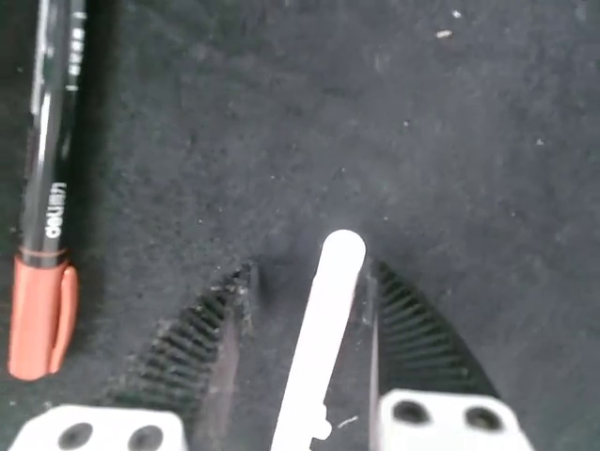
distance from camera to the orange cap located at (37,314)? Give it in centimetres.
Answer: 11.7 centimetres.
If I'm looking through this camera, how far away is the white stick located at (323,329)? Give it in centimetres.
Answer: 12.7 centimetres.
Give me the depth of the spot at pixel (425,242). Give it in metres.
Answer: 0.122 metres.
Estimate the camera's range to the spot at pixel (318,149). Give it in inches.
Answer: 4.4 inches.
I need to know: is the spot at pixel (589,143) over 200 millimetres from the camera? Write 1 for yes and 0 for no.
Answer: 0
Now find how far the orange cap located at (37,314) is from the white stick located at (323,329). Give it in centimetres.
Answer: 8.0 centimetres.
